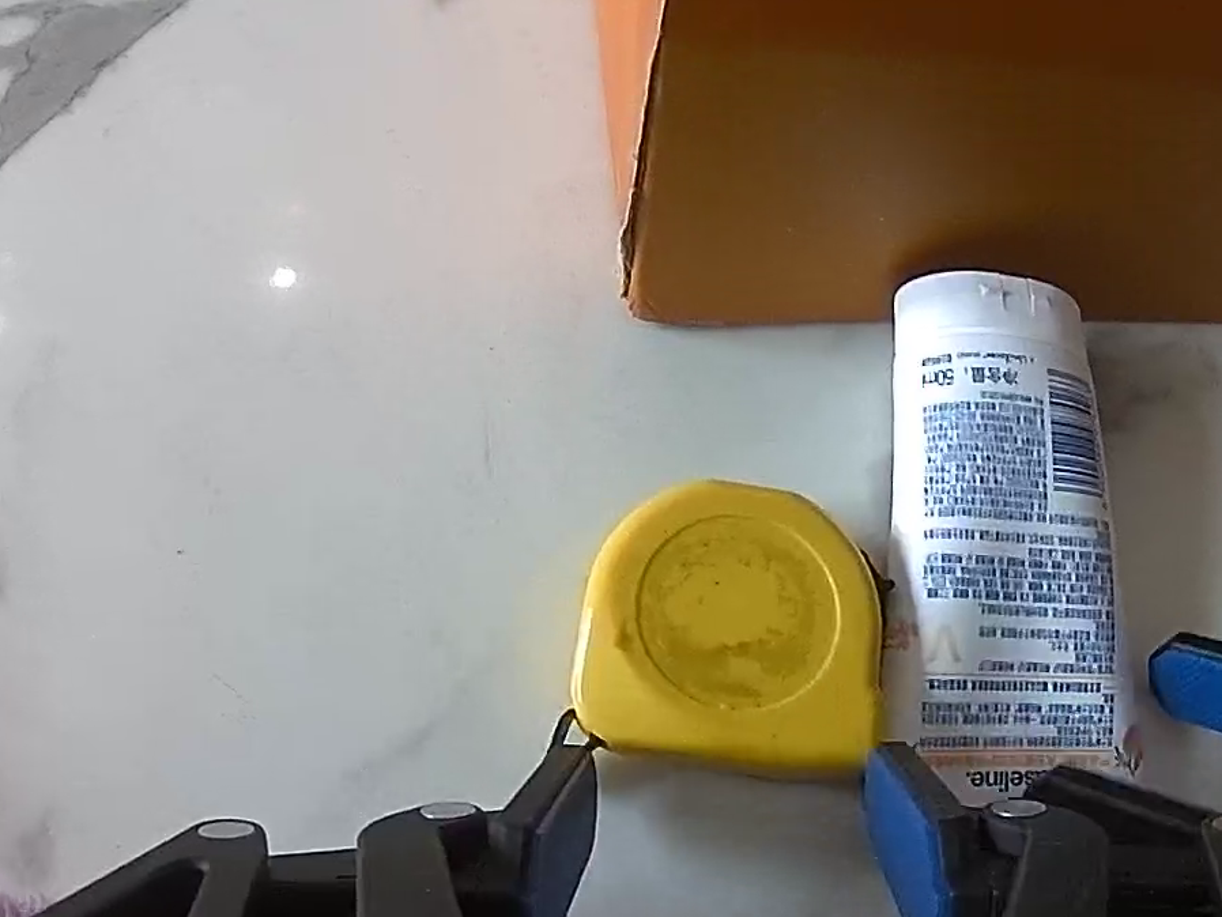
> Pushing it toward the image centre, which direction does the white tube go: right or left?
Left.
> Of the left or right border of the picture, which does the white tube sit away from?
Left.
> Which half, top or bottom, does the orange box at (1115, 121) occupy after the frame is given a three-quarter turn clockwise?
Top.
